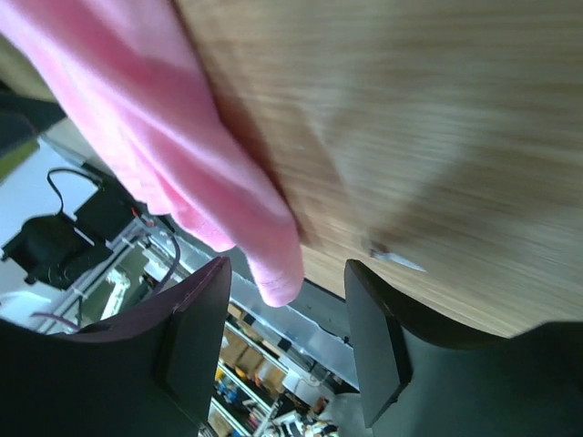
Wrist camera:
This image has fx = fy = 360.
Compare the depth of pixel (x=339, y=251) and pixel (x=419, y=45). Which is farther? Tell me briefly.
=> Pixel (x=339, y=251), it's more distant.
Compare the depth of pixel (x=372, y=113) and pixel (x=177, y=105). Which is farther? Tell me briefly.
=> Pixel (x=177, y=105), it's more distant.
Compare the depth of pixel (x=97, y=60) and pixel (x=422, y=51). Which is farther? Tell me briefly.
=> Pixel (x=97, y=60), it's more distant.
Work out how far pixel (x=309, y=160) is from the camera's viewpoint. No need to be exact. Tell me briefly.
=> It's roughly 124 mm from the lens.
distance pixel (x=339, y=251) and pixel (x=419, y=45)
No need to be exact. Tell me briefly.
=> Around 123 mm.
